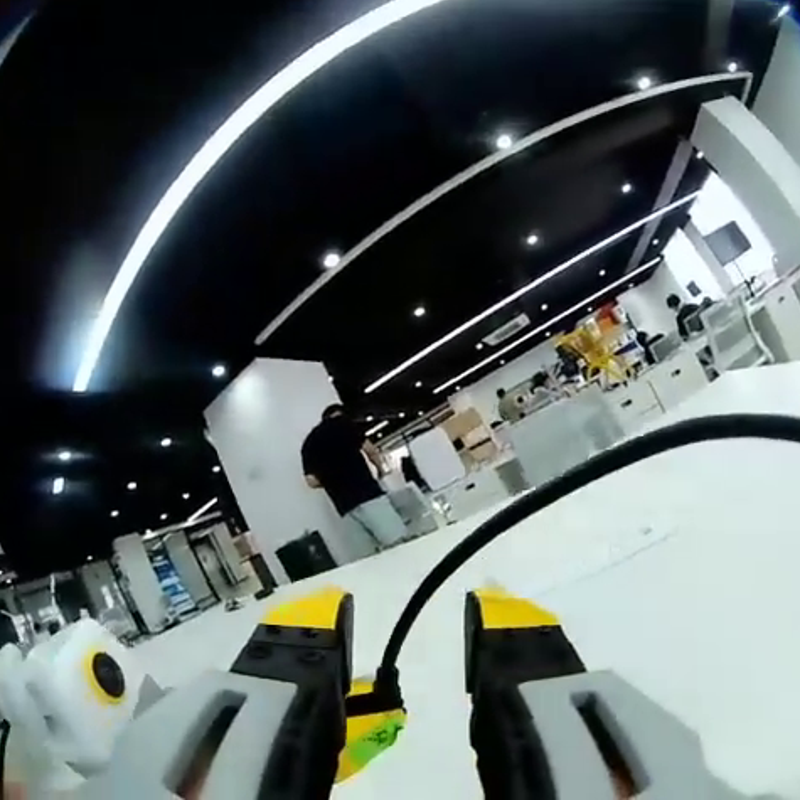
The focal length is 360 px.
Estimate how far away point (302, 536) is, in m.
2.709
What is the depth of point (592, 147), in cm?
241.4
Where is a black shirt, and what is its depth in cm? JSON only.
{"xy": [330, 453], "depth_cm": 248.4}
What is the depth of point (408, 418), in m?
5.463
